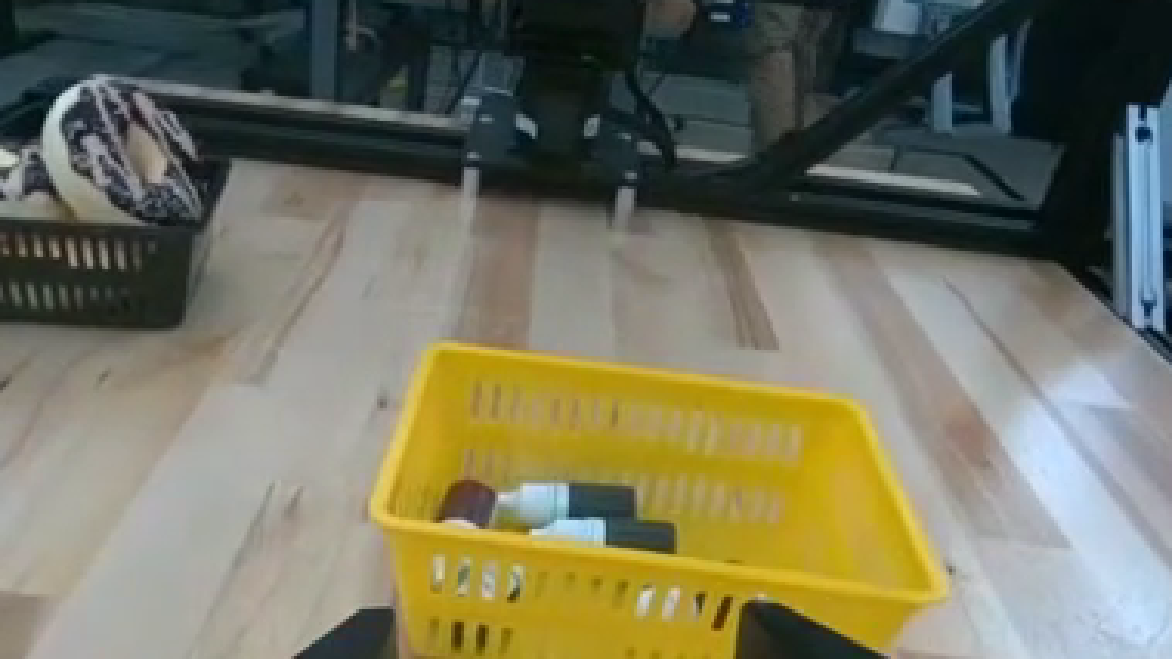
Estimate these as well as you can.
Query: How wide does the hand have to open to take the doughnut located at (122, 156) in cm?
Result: about 7.4 cm
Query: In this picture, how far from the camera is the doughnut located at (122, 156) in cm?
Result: about 45.4 cm
